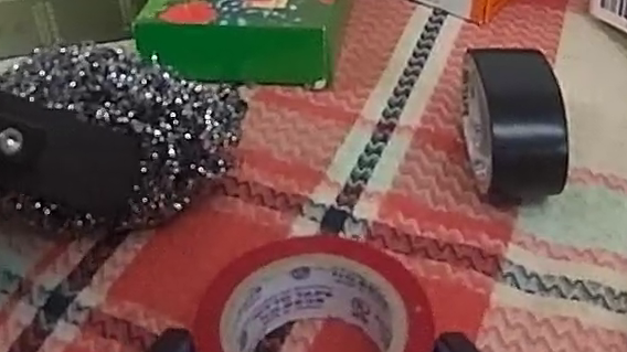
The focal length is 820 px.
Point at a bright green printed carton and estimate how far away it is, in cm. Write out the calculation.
Position in the image: (248, 10)
Edge pixels: (146, 4), (345, 14)
Size in pixels = √((345 − 146)² + (14 − 4)²) = 199 px
Actual size ≈ 6.2 cm
Depth = focal length × actual size / size in pixels = 820 × 6.2 / 199 = 25.5 cm
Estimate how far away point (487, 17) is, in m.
0.27
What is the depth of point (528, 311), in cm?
17.8
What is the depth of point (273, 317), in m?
0.15
